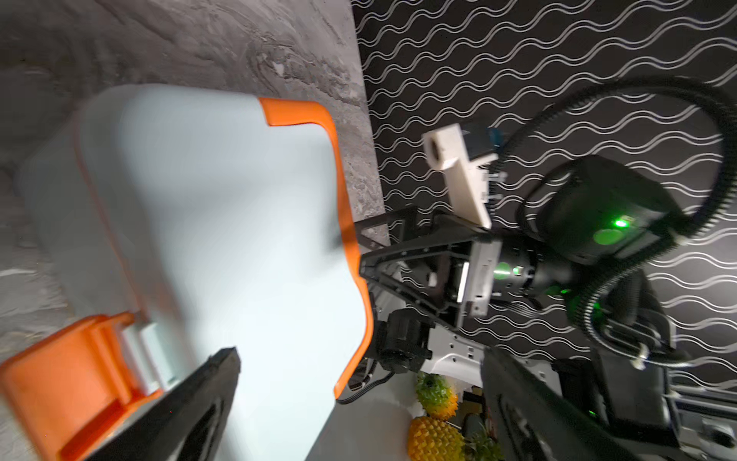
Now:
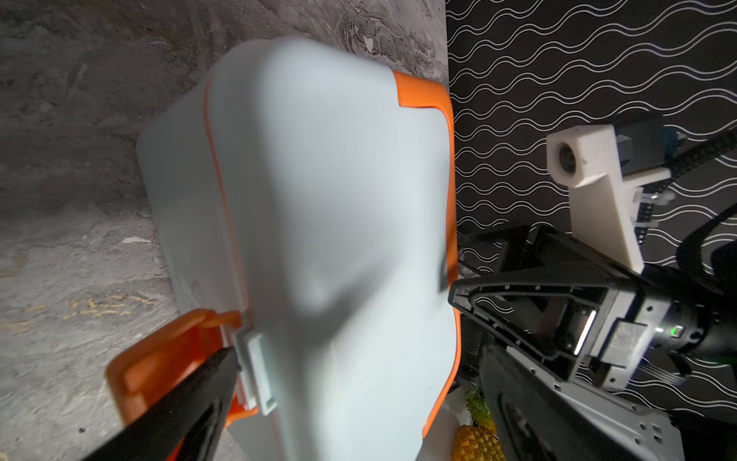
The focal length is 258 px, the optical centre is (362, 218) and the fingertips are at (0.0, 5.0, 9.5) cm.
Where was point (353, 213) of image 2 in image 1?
[226, 216]
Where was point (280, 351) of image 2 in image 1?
[174, 334]
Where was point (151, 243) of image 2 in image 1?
[35, 273]
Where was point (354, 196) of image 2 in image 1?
[227, 203]
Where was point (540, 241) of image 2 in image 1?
[437, 217]
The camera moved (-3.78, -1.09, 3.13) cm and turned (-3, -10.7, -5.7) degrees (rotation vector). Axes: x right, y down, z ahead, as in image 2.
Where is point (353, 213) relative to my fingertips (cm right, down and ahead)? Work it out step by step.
Same point in image 1: (226, 216)
Lens distortion: small
With the camera's turn undone = (226, 216) rotated by (3, 10.7, 5.7) degrees = (284, 193)
Shift in x = 284 - 353 = -69 px
Pixels from centre = 284 - 362 = -78 px
Depth = (focal length * move right - pixels from centre * move ahead) / shift = (258 * (-3.78) - (-78) * 3.13) / (-69) = (-975.24 - (-244.14)) / (-69) = -731.1 / (-69) = 10.6 cm
Right of the camera = (x - centre x) * depth / focal length = (353 - 362) * 10.6 / 258 = -0.4 cm
Down from the camera = (y - centre y) * depth / focal length = (213 - 218) * 10.6 / 258 = -0.2 cm
From the fingertips = (right, down, depth) - fingertips = (-0.4, -0.2, 10.6) - (0.0, 5.0, 9.5) = (-0.4, -5.2, 1.1) cm
Between the fingers? no
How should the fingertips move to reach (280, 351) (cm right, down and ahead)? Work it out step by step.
Same point in image 1: (174, 334)
Lens distortion: small
With the camera's turn undone = (174, 334) rotated by (3, 10.7, 5.7) degrees = (234, 292)
Shift in y = 292 - 351 = -59 px
Pixels from centre = 292 - 218 = 74 px
Depth = (focal length * move down - pixels from centre * move ahead) / shift = (258 * (-1.09) - 74 * 3.13) / (-59) = (-281.22 - 231.62) / (-59) = -512.84 / (-59) = 8.7 cm
Right of the camera ~ -2.8 cm
Down from the camera ~ 4.2 cm
From the fingertips = (right, down, depth) - fingertips = (-2.8, 4.2, 8.7) - (0.0, 5.0, 9.5) = (-2.8, -0.8, -0.8) cm
Between the fingers? maybe
